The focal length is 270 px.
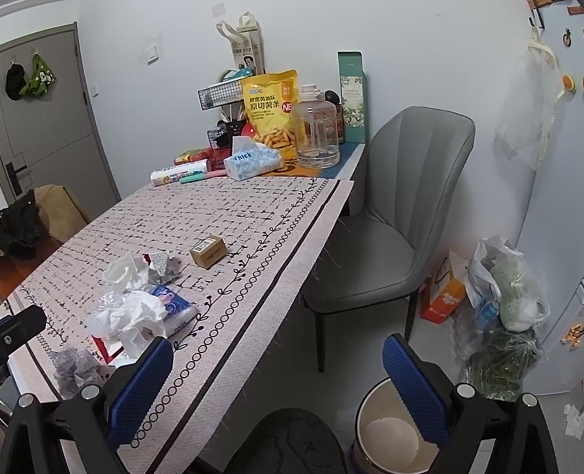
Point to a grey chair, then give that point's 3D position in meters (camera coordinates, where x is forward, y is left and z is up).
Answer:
(388, 223), at (0.978, -0.373, 0.056)

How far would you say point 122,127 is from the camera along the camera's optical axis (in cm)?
141.8

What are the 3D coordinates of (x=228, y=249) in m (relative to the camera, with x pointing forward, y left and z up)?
(0.413, 0.100, -0.019)

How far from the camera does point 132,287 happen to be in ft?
0.985

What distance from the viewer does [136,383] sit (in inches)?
2.65

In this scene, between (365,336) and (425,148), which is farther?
(365,336)

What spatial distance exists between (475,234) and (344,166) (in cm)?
73.8

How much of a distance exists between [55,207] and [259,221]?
0.830 meters

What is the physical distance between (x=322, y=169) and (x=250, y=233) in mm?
335

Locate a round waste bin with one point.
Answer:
(367,414)

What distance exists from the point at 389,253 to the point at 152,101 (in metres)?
1.453

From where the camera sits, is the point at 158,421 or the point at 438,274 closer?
the point at 158,421

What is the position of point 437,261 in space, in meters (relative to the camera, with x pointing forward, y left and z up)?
(1.117, -0.688, -0.100)

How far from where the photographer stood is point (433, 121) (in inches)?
28.08

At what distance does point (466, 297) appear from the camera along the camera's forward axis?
3.024 ft

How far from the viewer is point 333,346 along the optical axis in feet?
3.405

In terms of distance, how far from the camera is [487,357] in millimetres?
658

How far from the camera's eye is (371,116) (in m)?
0.919
